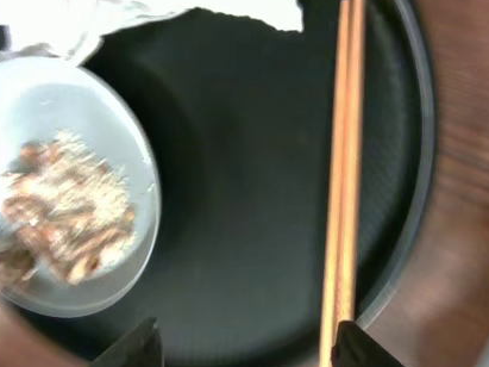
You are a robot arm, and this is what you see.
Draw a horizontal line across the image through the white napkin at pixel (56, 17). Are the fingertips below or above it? below
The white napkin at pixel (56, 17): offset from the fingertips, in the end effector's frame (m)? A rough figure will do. left: 0.12 meters, up: 0.07 meters, forward: 0.19 meters
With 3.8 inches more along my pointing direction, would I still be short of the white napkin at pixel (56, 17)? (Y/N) Y
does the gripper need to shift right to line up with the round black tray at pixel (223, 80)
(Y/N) N
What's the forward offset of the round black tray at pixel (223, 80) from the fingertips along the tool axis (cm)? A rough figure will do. roughly 18 centimeters
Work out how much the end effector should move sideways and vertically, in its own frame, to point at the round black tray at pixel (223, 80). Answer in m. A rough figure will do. left: 0.02 meters, up: 0.04 meters
